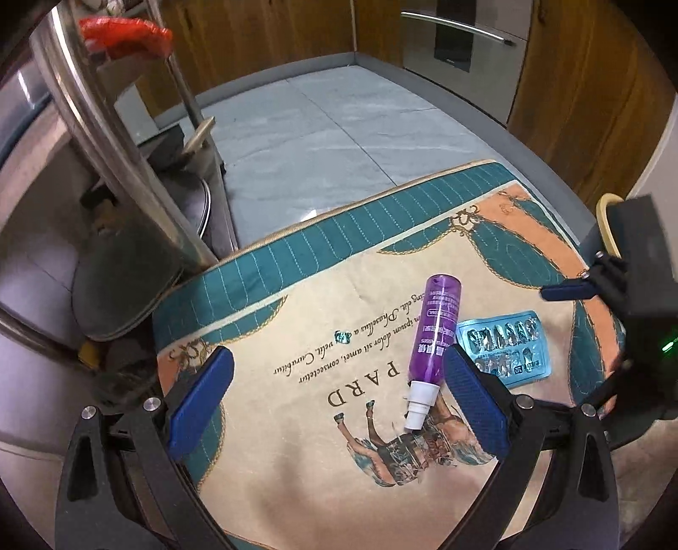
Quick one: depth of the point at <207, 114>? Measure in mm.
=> Roughly 1017 millimetres.
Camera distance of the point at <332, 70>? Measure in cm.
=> I'd estimate 114.8 centimetres.
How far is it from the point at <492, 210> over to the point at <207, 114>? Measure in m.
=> Roughly 1.353 metres in a straight line.
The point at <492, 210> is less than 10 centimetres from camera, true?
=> No
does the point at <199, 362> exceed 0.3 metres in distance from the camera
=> No
